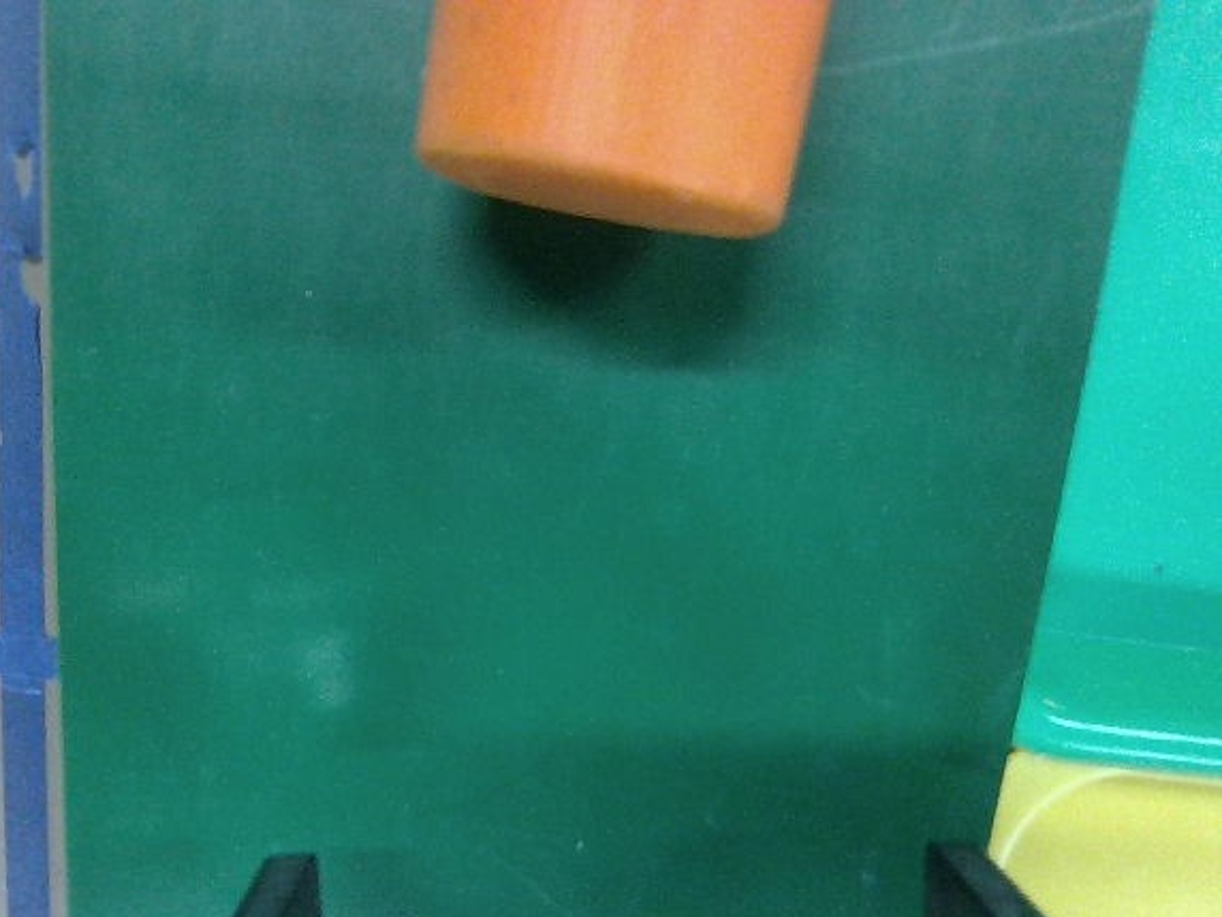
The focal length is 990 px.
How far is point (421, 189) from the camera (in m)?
0.138
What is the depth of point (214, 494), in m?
0.146
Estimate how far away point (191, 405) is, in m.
0.143
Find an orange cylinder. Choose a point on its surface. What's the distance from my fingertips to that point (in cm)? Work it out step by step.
Where the fingertips would meet: pixel (618, 877), depth ≈ 16.0 cm
Orange cylinder: pixel (631, 112), depth ≈ 10.7 cm
Forward = object depth − fingertip depth = 10.7 − 16.0 = -5.3 cm
Right of the fingertips ≈ -0.2 cm
Down from the fingertips ≈ -10.3 cm
Straight-line distance = √(forward² + right² + down²) = √((-5.3)² + (-0.2)² + (-10.3)²) = 11.6 cm
